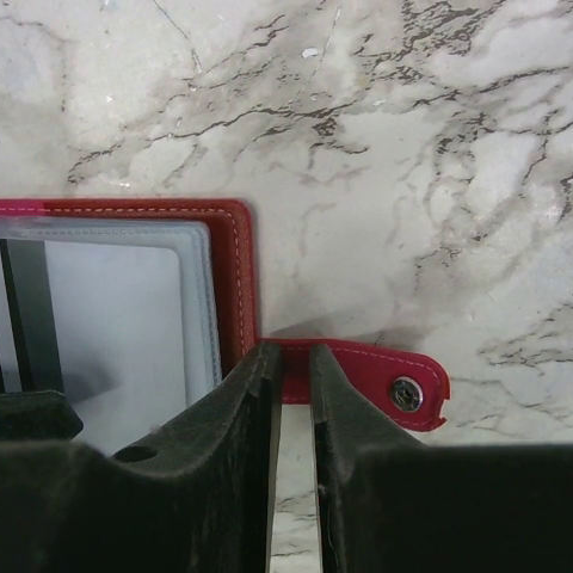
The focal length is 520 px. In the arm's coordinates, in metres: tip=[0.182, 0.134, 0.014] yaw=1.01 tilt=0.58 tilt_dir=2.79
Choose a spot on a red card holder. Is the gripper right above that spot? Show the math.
Red card holder: pixel (376, 367)
Spot straight below the gripper: (295, 349)
Offset right in the picture ≈ 0.023 m
Offset up in the picture ≈ -0.003 m
Picture right, in the arm's axes = (cos(yaw), sin(yaw)) = (cos(1.01), sin(1.01)) = (0.532, 0.847)
Picture up, in the arm's axes = (-sin(yaw), cos(yaw)) = (-0.847, 0.532)
Move = offset right × picture right + offset up × picture up = 0.023 × (0.532, 0.847) + (-0.003) × (-0.847, 0.532) = (0.015, 0.018) m
Target = tip + move = (0.182, 0.134) + (0.015, 0.018) = (0.197, 0.152) m
Distance to move = √(0.015² + 0.018²) = 0.023 m
Lined up (within 0.02 m)? 0.023 ≥ 0.02, so no
